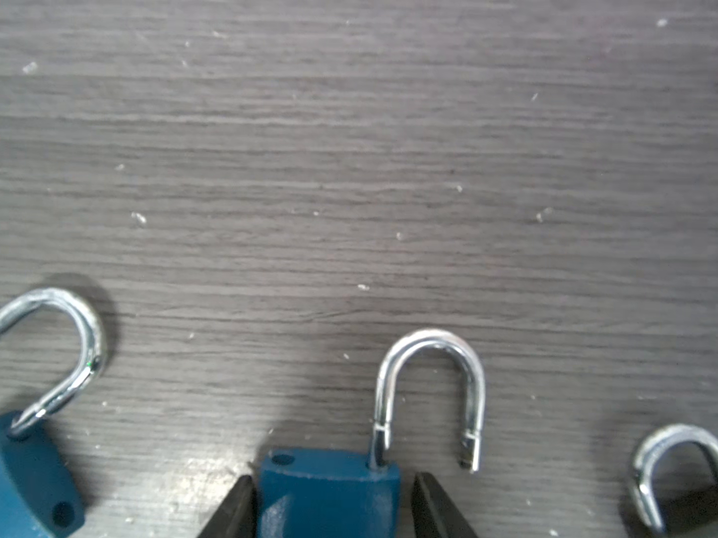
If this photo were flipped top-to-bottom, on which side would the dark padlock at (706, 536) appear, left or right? Right.
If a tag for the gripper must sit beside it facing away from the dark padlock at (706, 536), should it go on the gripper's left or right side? Left.
